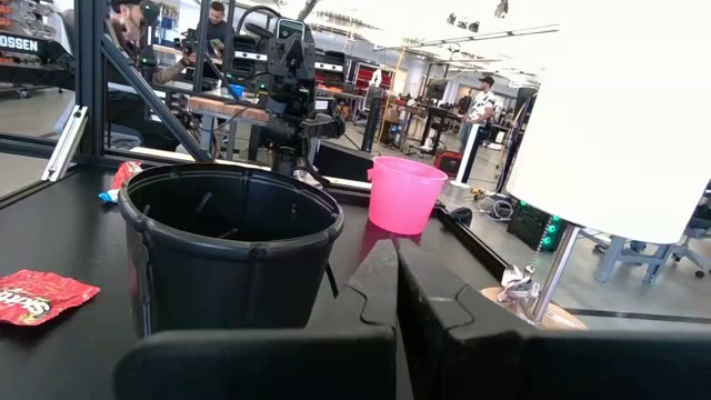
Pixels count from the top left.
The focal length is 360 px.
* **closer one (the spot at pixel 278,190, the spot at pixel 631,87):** the spot at pixel 631,87
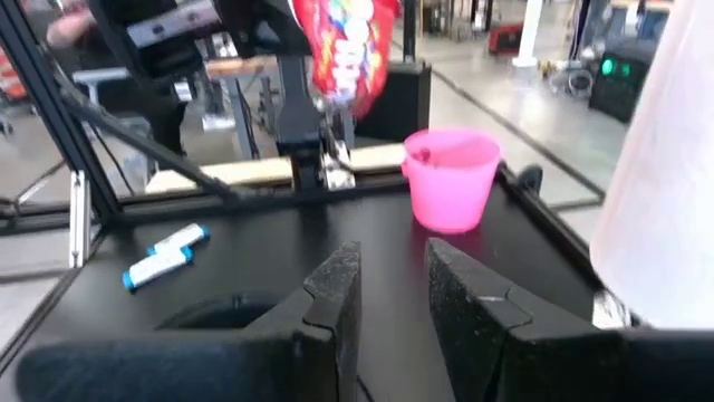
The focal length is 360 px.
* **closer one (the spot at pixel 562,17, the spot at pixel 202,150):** the spot at pixel 202,150
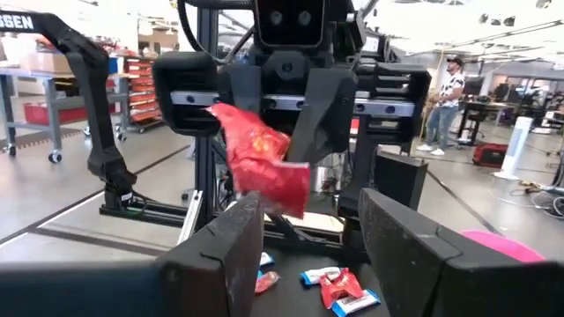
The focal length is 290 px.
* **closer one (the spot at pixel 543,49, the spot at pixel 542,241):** the spot at pixel 542,241
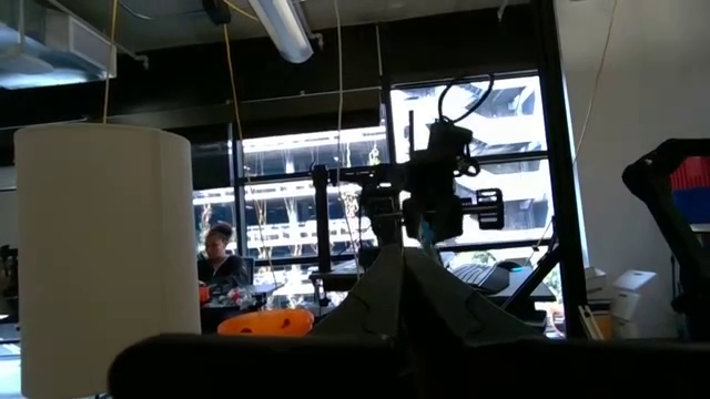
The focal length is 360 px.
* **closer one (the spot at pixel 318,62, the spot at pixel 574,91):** the spot at pixel 574,91
